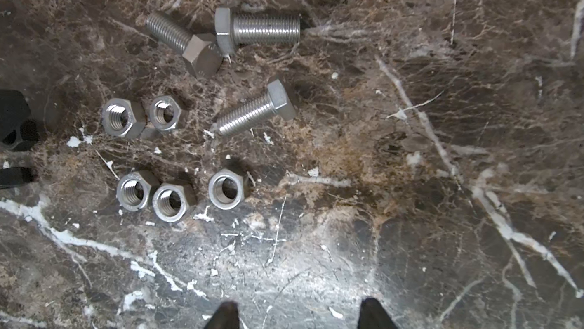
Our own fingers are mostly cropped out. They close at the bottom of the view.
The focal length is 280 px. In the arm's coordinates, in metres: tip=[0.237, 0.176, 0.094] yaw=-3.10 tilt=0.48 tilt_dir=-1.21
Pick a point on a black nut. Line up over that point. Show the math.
Black nut: at (4, 178)
Where the gripper would land: (321, 240)
Offset right in the image ≈ -0.219 m
Offset up in the image ≈ 0.033 m
Image right, in the arm's axes = (cos(yaw), sin(yaw)) = (cos(-3.10), sin(-3.10)) = (-0.999, -0.042)
Image up, in the arm's axes = (-sin(yaw), cos(yaw)) = (0.042, -0.999)
Move = offset right × image right + offset up × image up = -0.219 × (-0.999, -0.042) + 0.033 × (0.042, -0.999) = (0.220, -0.024) m
Target = tip + move = (0.237, 0.176) + (0.220, -0.024) = (0.457, 0.152) m
Distance to move = √(0.220² + (-0.024)²) = 0.221 m
Lined up to begin with (within 0.02 m)? 0.221 ≥ 0.02, so no
